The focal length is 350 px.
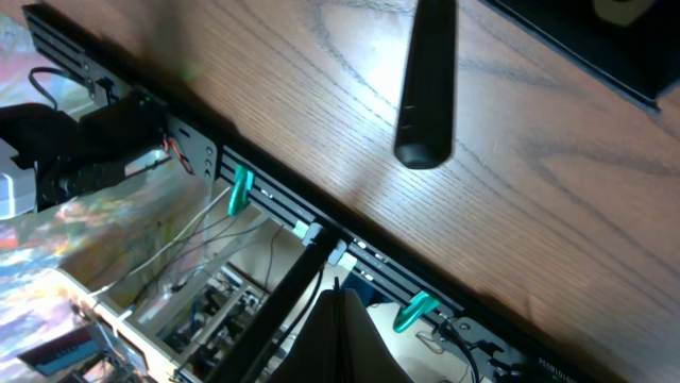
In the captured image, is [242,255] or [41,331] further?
[242,255]

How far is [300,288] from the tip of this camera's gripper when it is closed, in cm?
24.3

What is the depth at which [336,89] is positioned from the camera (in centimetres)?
29.0

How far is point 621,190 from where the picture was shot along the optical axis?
229mm

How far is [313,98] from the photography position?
305mm

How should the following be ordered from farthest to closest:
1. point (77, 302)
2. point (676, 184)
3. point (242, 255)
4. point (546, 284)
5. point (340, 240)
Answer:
point (242, 255) → point (77, 302) → point (340, 240) → point (546, 284) → point (676, 184)

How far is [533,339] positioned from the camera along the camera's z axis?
0.338 metres

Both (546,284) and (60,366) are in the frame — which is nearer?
(546,284)

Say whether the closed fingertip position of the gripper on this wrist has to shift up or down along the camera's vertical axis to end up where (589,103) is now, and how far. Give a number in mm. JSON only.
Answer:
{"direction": "up", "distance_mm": 88}

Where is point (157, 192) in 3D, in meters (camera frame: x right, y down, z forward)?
(-0.851, 0.011, 1.633)

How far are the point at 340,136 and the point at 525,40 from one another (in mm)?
160

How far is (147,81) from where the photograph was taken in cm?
39.0

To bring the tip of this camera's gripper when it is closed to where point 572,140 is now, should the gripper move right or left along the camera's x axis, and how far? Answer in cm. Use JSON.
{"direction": "right", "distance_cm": 15.6}

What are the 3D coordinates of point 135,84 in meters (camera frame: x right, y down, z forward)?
(-0.223, -0.116, 0.378)

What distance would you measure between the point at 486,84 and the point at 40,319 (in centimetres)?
181.4

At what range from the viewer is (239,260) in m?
2.454

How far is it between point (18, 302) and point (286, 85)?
1.547 m

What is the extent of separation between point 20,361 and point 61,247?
0.459m

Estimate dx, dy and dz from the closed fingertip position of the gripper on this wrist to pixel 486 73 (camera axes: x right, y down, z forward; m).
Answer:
(0.100, -0.112, 0.133)

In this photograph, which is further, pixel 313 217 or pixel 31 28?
pixel 31 28

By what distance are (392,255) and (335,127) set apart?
0.142 meters

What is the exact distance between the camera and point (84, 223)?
1.353m

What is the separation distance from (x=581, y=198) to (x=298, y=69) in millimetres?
241

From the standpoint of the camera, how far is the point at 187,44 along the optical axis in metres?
0.339

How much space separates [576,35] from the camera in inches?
6.01

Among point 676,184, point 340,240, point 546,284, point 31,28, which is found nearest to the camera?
point 676,184

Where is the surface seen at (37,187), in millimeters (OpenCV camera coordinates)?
(-243, -2, 277)
